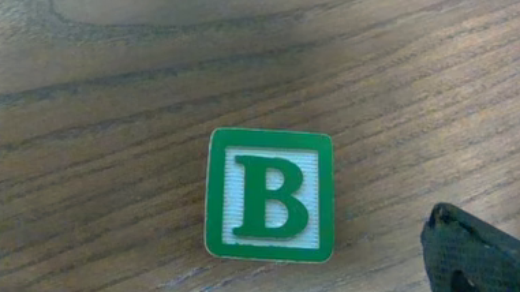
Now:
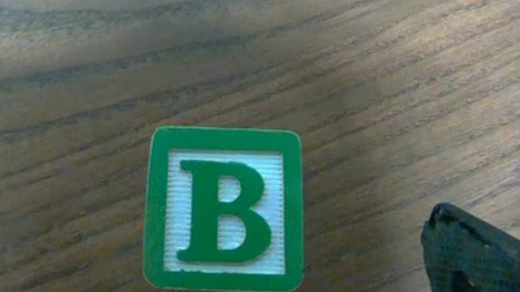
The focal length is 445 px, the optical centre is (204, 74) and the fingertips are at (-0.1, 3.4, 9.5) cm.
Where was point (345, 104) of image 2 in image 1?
[364, 111]
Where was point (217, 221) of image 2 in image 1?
[265, 205]
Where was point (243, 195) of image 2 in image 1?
[285, 185]
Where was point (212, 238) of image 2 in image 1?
[260, 218]
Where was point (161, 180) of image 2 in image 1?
[220, 171]
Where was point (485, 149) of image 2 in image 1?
[482, 153]
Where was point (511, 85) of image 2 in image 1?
[506, 99]
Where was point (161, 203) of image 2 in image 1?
[220, 190]
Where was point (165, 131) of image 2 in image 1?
[222, 131]
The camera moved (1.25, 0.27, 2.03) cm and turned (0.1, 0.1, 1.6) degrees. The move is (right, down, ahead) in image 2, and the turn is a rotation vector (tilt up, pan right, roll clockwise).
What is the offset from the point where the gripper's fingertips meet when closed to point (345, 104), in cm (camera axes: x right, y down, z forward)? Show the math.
Same point in image 1: (364, 111)
Lens distortion: small
Corrected for the turn = (364, 111) rotated by (-0.1, -0.1, -1.6) degrees = (364, 107)
Shift in x = 364 - 345 = 19 px
Pixels from centre = 364 - 204 = 160 px
Depth = (focal length * move right - pixels from centre * move ahead) / shift = (445 * 1.25 - 160 * 2.03) / 19 = (556.25 - 324.8) / 19 = 231.45 / 19 = 12.2 cm
Right of the camera = (x - centre x) * depth / focal length = (345 - 204) * 12.2 / 445 = 3.9 cm
Down from the camera = (y - centre y) * depth / focal length = (104 - 74) * 12.2 / 445 = 0.8 cm
From the fingertips = (right, down, depth) - fingertips = (3.9, 0.8, 12.2) - (-0.1, 3.4, 9.5) = (4.0, -2.6, 2.7) cm
Between the fingers? no
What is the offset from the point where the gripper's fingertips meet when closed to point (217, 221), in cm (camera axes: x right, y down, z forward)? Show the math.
Same point in image 1: (265, 205)
Lens distortion: small
Corrected for the turn = (265, 205) rotated by (-0.1, -0.1, -1.6) degrees = (268, 204)
Shift in x = 268 - 217 = 51 px
Pixels from centre = 268 - 204 = 64 px
Depth = (focal length * move right - pixels from centre * move ahead) / shift = (445 * 1.25 - 64 * 2.03) / 51 = (556.25 - 129.92) / 51 = 426.33 / 51 = 8.4 cm
Right of the camera = (x - centre x) * depth / focal length = (217 - 204) * 8.4 / 445 = 0.2 cm
Down from the camera = (y - centre y) * depth / focal length = (221 - 74) * 8.4 / 445 = 2.8 cm
From the fingertips = (right, down, depth) - fingertips = (0.2, 2.8, 8.4) - (-0.1, 3.4, 9.5) = (0.3, -0.6, -1.1) cm
Between the fingers? maybe
